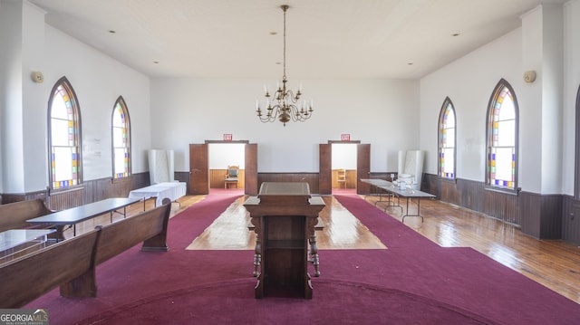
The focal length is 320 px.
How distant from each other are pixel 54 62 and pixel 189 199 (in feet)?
15.5

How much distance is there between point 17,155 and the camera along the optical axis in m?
4.92

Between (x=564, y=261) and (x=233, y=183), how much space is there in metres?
10.1

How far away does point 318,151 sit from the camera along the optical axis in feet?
34.2

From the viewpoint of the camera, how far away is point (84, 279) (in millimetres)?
3086

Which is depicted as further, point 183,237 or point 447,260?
point 183,237

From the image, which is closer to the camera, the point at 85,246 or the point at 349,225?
the point at 85,246

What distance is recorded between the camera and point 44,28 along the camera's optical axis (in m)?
5.77

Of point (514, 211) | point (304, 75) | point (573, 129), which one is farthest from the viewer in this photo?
point (304, 75)

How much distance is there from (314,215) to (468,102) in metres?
6.57

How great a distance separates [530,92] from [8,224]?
25.3 ft

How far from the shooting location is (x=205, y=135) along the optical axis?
10.3 meters

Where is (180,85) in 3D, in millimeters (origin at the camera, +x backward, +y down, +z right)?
(-10258, -2446, -3467)

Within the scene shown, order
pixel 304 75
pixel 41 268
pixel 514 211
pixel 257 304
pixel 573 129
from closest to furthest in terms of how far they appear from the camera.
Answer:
pixel 41 268 → pixel 257 304 → pixel 573 129 → pixel 514 211 → pixel 304 75

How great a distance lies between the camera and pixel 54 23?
19.0ft

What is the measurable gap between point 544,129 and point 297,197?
453 centimetres

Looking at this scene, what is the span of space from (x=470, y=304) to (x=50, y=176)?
686 cm

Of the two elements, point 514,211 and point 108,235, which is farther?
point 514,211

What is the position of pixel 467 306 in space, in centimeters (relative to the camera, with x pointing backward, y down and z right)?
(-291, 130, 159)

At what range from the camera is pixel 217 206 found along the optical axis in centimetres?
820

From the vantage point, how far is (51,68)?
19.8 feet

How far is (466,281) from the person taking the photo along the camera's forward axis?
3500 mm

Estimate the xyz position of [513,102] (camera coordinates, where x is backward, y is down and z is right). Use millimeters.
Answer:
(-6281, -1163, 4343)
